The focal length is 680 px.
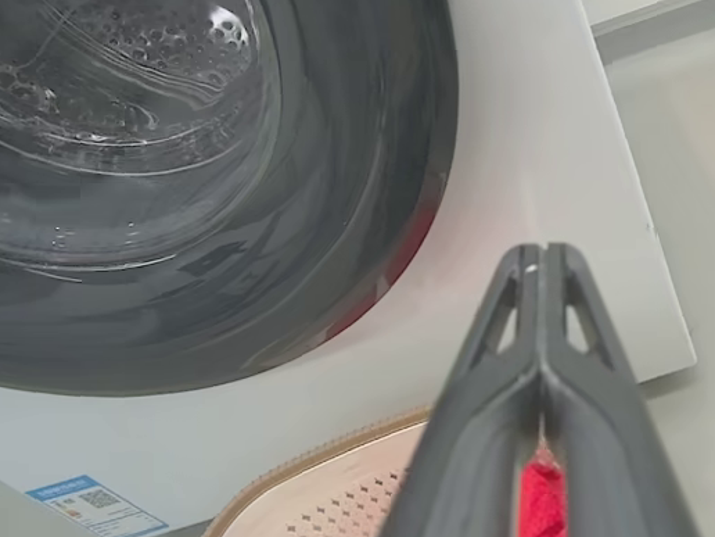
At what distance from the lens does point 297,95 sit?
42.6 cm

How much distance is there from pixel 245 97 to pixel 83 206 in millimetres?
151

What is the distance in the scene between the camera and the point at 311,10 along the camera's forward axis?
386mm

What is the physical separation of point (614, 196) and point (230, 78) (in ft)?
0.868

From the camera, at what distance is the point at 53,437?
678 millimetres

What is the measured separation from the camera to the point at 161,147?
1.700 feet

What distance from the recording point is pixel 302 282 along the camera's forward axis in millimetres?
491

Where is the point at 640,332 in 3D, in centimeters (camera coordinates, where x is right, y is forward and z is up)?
(23.4, 54.1, -5.5)

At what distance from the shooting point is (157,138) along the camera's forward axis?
1.695 ft

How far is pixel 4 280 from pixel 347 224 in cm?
25.1

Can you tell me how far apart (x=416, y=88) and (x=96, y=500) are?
1.785 feet

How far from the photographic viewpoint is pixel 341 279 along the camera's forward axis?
479mm

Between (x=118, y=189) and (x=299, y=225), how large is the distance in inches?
5.57

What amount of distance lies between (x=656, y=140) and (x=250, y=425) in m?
0.633

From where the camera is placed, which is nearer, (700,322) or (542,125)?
(542,125)

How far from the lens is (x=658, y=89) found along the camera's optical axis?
975 millimetres

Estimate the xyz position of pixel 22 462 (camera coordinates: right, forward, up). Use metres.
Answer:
(-0.283, 0.709, -0.170)

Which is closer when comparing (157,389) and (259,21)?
(259,21)

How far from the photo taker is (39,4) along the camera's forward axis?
0.476 m

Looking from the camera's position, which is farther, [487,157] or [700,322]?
[700,322]

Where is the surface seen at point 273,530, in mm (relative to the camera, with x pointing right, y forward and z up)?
(-62, 582, -205)
